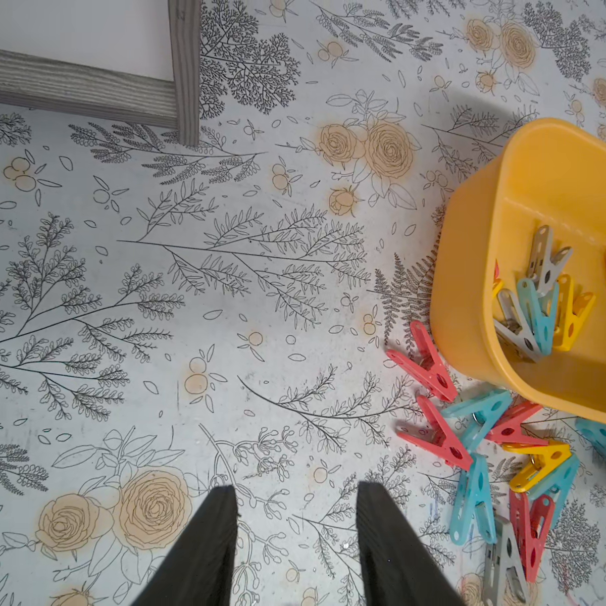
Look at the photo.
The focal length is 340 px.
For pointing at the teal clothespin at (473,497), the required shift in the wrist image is down.
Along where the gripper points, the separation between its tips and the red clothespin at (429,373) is 12 centimetres.
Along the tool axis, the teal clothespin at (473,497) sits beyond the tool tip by 9 centimetres.
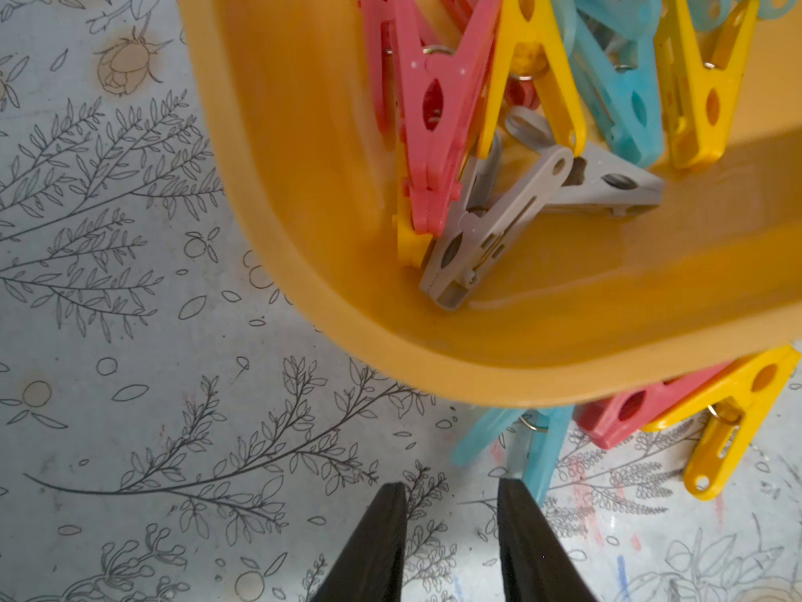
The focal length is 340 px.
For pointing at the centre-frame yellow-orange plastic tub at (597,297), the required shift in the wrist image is up.
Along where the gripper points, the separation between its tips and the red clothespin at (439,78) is 5 centimetres.
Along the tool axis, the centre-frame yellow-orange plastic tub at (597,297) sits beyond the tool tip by 4 centimetres.
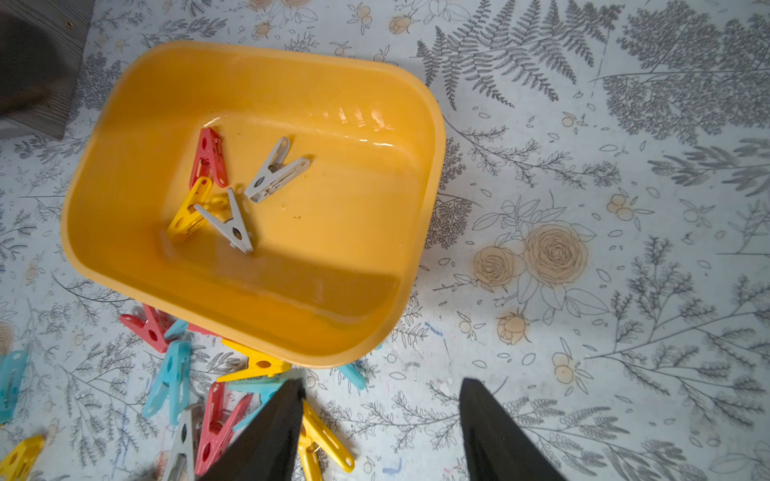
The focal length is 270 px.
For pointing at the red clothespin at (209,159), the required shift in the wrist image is up.
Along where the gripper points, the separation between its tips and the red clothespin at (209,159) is 18 centimetres.
